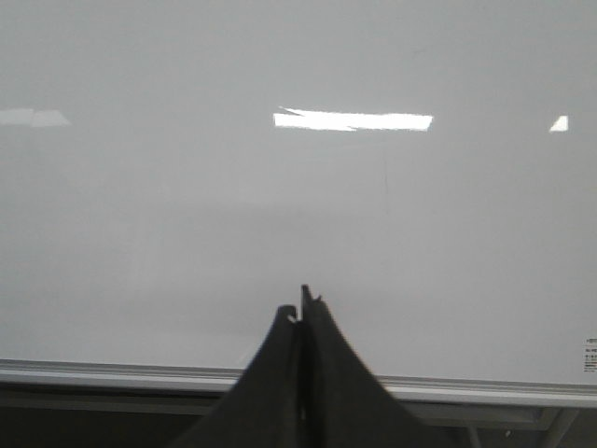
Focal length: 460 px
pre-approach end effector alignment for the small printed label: right 24 cm and down 17 cm
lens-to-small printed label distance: 38 cm
